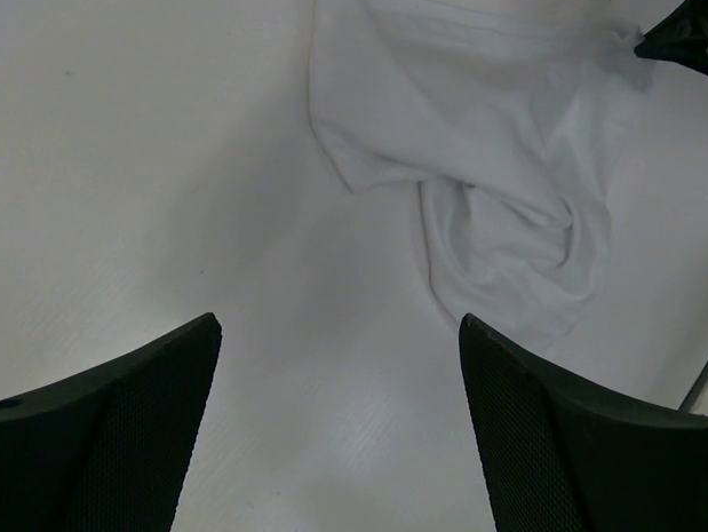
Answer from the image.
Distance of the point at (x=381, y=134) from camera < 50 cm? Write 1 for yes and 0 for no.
1
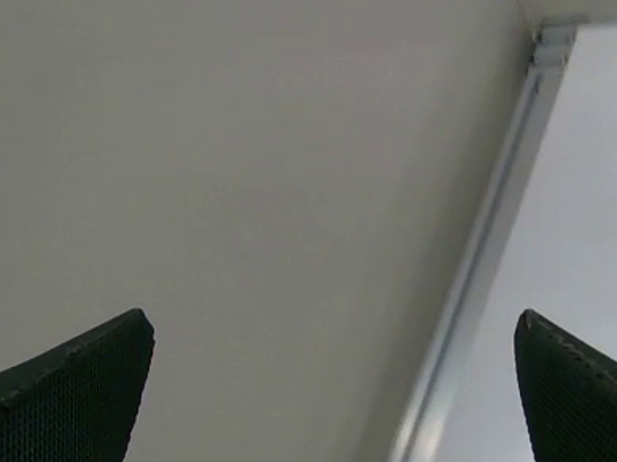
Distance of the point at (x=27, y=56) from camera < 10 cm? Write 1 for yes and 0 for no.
0
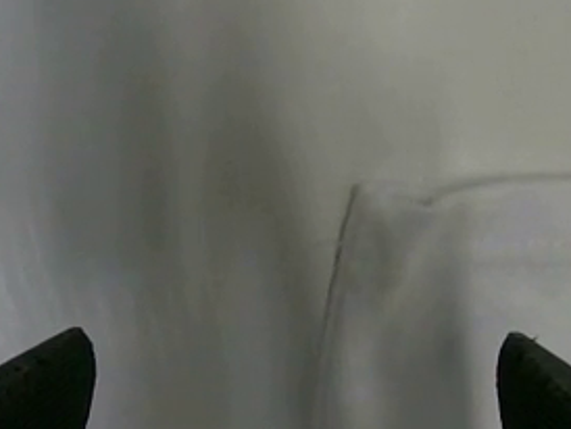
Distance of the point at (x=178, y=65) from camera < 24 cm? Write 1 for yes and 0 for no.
1
